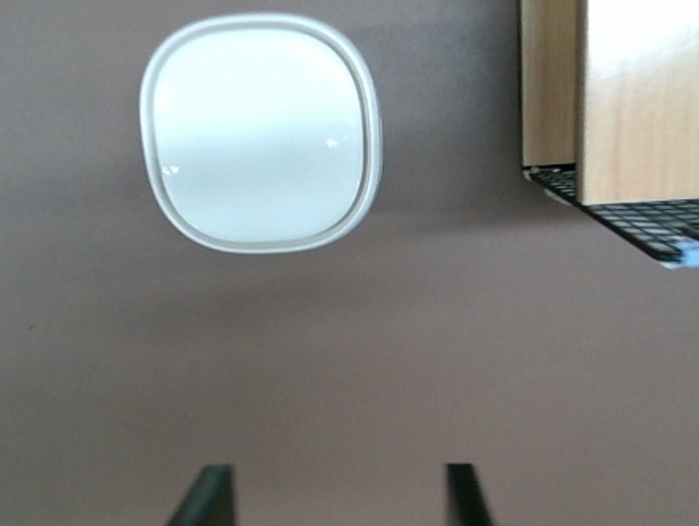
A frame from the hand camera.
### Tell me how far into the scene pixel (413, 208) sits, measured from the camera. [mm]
483 mm

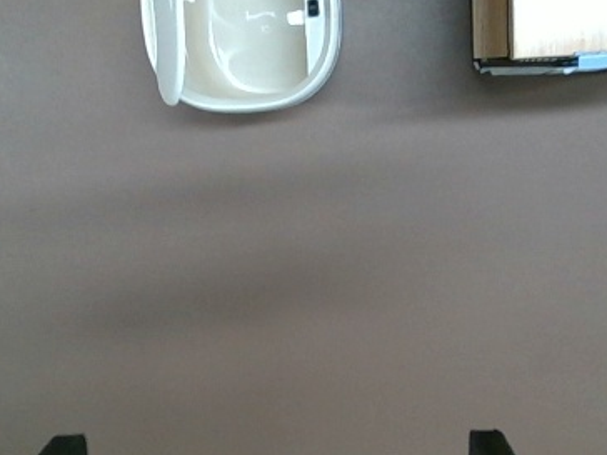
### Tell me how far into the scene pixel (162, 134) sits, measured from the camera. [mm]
582 mm

